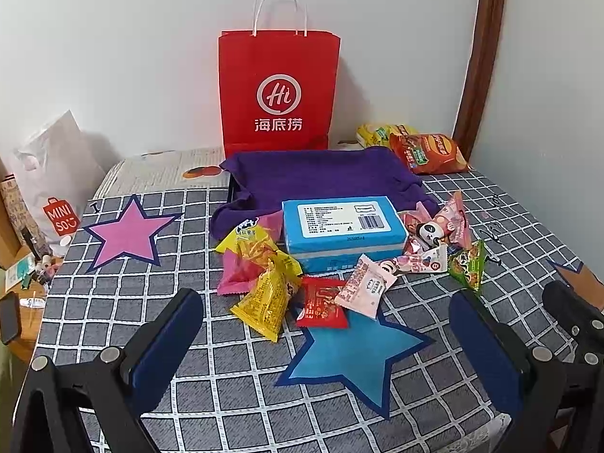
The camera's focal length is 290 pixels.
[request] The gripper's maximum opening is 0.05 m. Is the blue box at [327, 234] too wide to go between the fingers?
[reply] Yes
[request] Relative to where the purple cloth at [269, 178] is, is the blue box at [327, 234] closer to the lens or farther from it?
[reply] closer
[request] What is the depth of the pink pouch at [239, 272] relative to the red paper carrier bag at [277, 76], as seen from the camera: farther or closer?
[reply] closer
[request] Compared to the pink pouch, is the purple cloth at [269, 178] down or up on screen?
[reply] up
